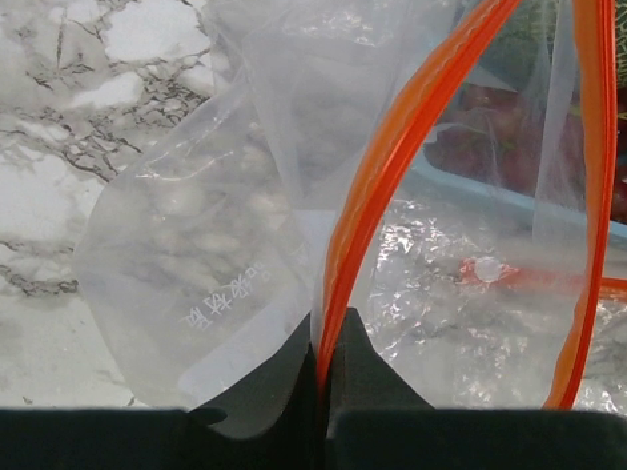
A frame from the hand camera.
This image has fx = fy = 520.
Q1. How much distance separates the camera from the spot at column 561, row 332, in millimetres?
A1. 302 mm.

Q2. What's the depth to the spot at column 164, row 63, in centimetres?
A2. 30.9 cm.

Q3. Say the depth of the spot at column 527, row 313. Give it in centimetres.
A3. 30.2 cm.

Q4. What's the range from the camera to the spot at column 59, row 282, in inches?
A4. 11.8 in.

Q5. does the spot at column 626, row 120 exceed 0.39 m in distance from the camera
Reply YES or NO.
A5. NO.

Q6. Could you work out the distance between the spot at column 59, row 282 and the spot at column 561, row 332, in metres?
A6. 0.292 m.

